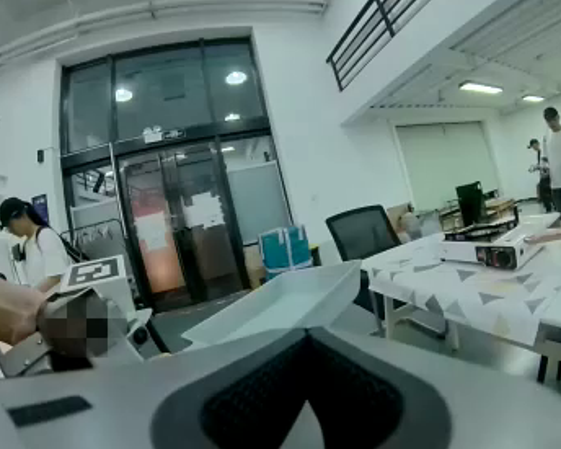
1. Which of these is closer to the viewer: the stove at (504,257) or the point at (413,5)?
The stove at (504,257).
2. Which of these is closer to the viewer: the point at (377,20) or the square pan at (274,302)?
The square pan at (274,302).
3. Which of these is closer to the viewer: the point at (410,325) or the point at (429,342)?
The point at (429,342).
4. In this picture, how far from the camera is the point at (212,278)? (in feet)
13.0 ft.
5. What's the distance to the point at (307,106) from the camera position? (in feet)
13.3 ft.
6. How distant is the square pan at (274,302) from the stove at (504,257)? (in feet)
2.2 ft.
7. How far into the scene is the point at (111,33), counting from the camera? (in feet)
10.6 ft.
